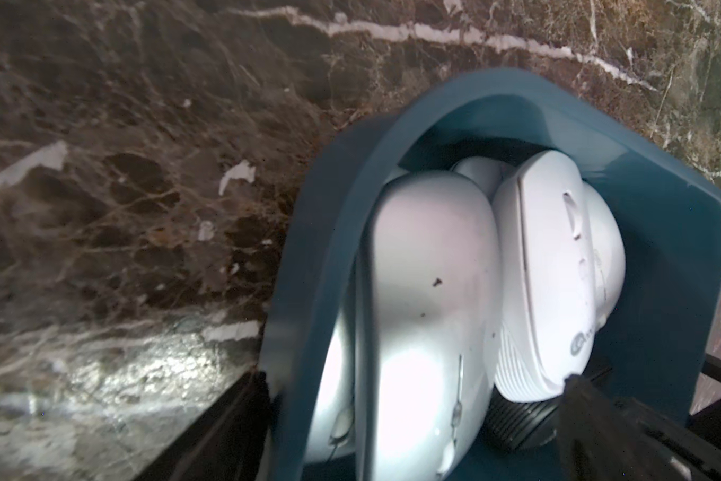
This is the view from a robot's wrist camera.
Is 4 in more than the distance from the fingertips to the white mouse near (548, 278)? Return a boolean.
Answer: true
